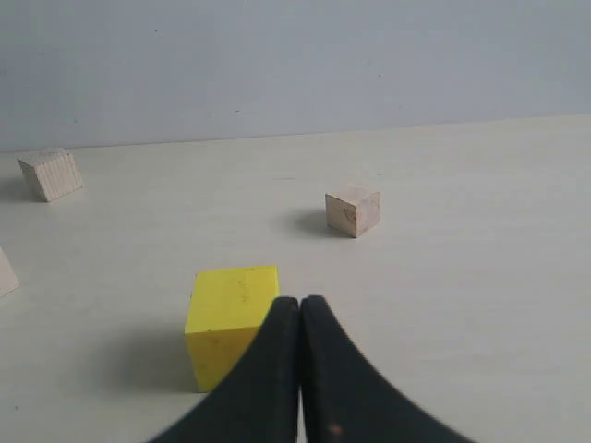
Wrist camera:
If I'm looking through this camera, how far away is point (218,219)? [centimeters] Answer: Point (218,219) sits about 50.8 cm away.
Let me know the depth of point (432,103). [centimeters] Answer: About 65.9 cm.
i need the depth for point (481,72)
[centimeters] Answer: It's 63.2 cm away.
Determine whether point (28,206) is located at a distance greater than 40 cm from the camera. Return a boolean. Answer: true
